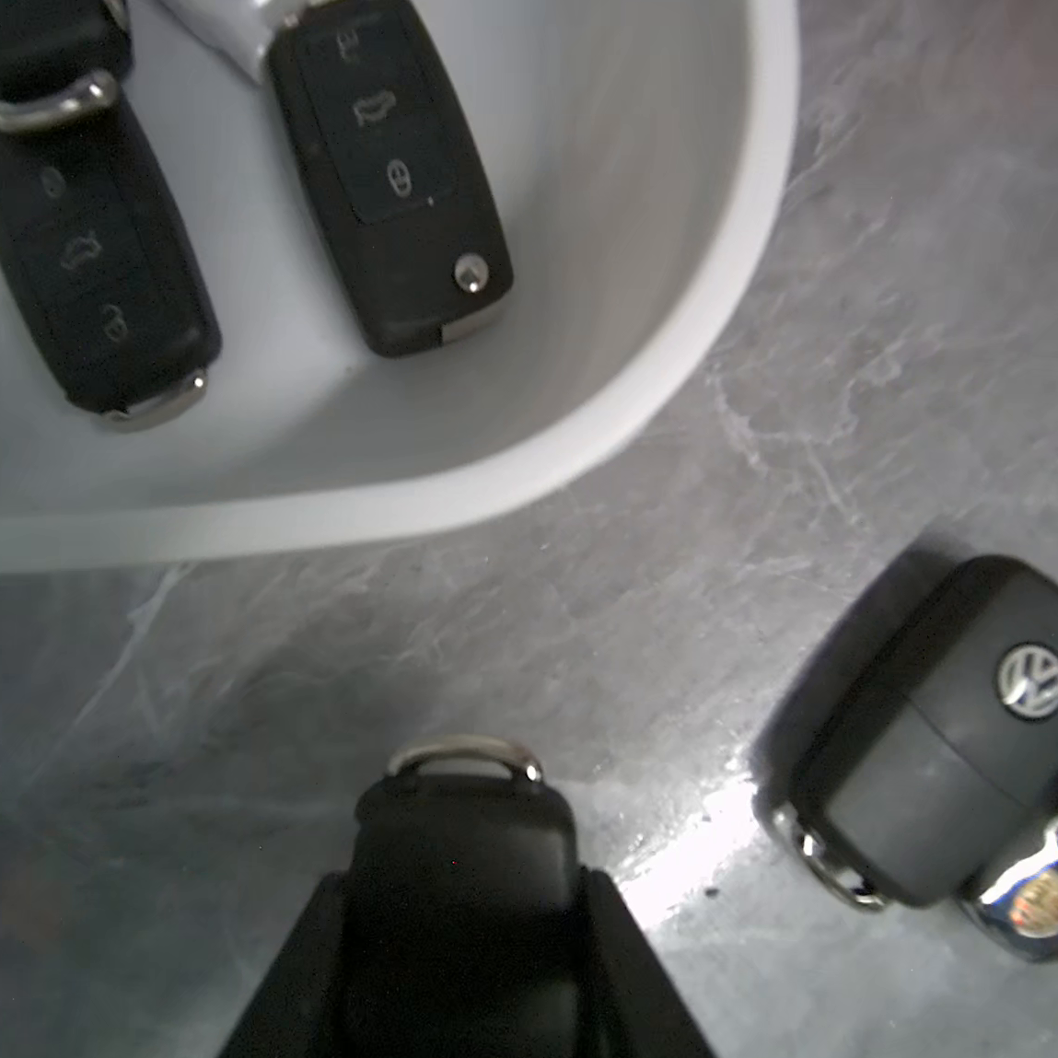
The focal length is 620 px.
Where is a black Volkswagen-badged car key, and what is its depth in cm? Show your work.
Position in the image: (395, 182)
Opposite edges: (308, 200), (473, 139)
Size in the image = sqrt((473 - 308)^2 + (200 - 139)^2) = 176 px
Physical size: about 3.4 cm
Distance = focal length * physical size / size in the image = 620 * 3.4 / 176 = 12.0 cm
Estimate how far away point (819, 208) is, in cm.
13.5
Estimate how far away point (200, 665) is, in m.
0.133
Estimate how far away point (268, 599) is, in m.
0.133
